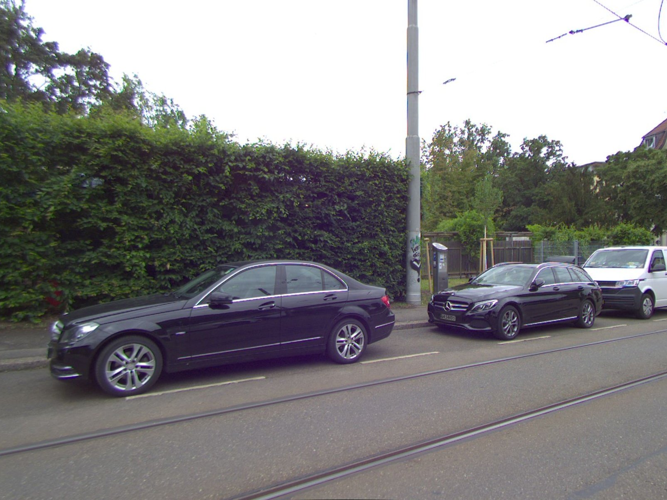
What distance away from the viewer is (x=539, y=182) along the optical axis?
156 ft

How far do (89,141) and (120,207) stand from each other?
1304 millimetres

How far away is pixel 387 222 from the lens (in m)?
11.1

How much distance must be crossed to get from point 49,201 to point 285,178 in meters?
5.01

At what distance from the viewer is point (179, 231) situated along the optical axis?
27.6 ft

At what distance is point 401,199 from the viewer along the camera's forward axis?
40.7 ft

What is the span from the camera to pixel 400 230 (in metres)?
12.3

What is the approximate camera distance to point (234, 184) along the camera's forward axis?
919 centimetres

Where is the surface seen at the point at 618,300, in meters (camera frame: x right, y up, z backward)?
(7.48, -1.28, -10.50)

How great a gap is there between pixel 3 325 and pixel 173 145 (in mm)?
4181

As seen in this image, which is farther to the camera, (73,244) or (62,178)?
(73,244)

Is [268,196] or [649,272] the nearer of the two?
[268,196]

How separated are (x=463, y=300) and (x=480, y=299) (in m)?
0.31

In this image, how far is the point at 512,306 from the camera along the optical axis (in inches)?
306

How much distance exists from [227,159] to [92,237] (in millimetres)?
3216

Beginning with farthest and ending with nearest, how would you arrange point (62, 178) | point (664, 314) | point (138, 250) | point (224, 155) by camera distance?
point (664, 314) → point (224, 155) → point (138, 250) → point (62, 178)

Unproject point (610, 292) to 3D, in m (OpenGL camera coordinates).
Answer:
(7.36, -1.07, -10.60)

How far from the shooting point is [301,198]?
10981 mm

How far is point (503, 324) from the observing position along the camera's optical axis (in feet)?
25.2

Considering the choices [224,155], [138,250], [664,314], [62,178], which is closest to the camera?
[62,178]

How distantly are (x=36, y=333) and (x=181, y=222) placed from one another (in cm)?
300

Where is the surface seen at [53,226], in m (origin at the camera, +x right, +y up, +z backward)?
(-5.24, 0.41, -7.91)

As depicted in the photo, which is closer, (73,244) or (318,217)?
(73,244)
